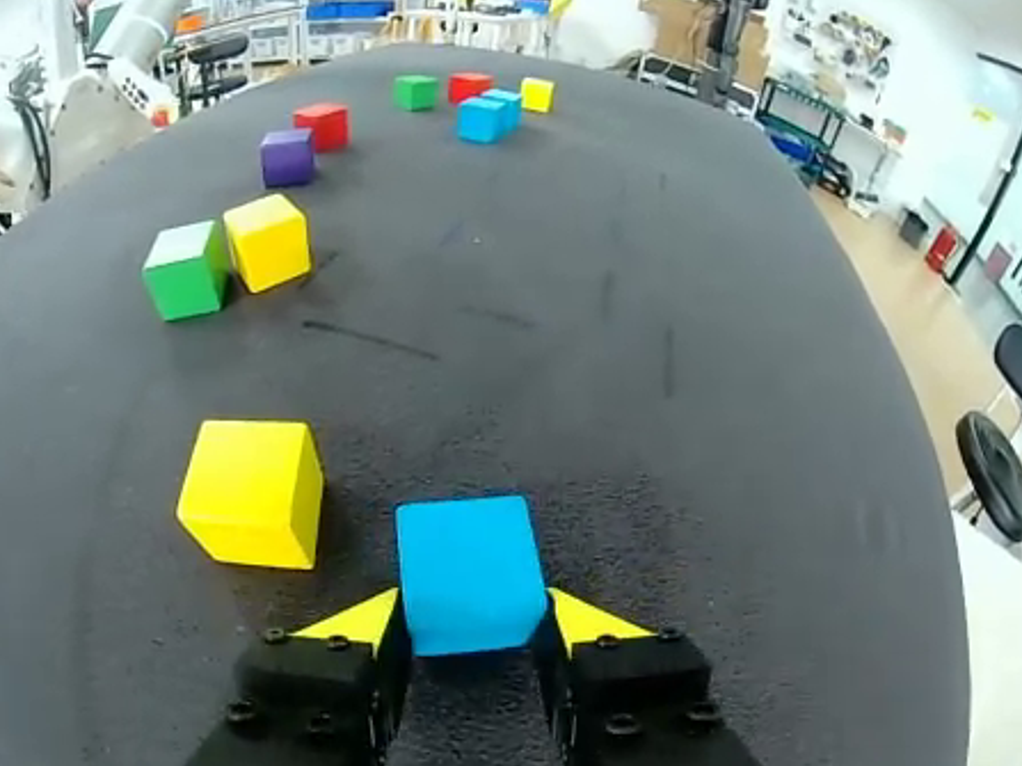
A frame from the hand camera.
**Question:** If an outpainting tool extended the scene outward past the green cube at 188,264, away from the blue cube at 472,586, which border would grow, left or right?
**Answer:** Left.

**Question:** If this photo were placed immediately to the right of another photo, would the red cube at 325,117 be closer to the join than to this photo's outer edge?
**Answer:** Yes.

**Question:** Which side of the blue cube at 472,586 would I tap, right or left as seen in the image, to move it closer to the yellow cube at 250,504?
**Answer:** Right.

**Question:** If a background remover erased everything farther away than the nearer of the purple cube at 289,163 and the blue cube at 472,586, would the purple cube at 289,163 survive?
**Answer:** No.

**Question:** Suppose a sound pulse were emitted from the camera. Which would it hit later, the purple cube at 289,163 or the yellow cube at 250,504?
**Answer:** The purple cube.

